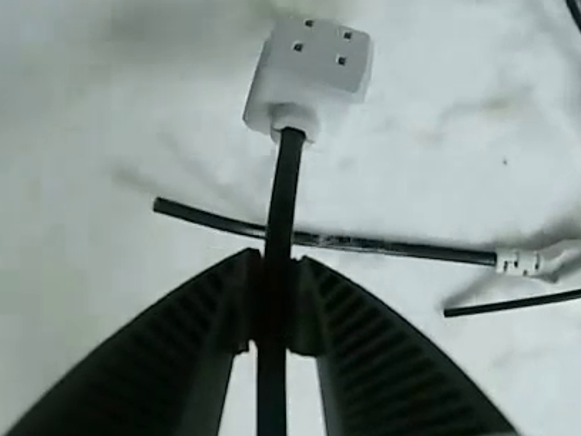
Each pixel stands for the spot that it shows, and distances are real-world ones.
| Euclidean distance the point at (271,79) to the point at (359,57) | 24 mm |
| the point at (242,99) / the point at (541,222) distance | 119 mm |
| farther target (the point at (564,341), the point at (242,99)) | the point at (564,341) |
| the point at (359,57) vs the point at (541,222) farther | the point at (541,222) |
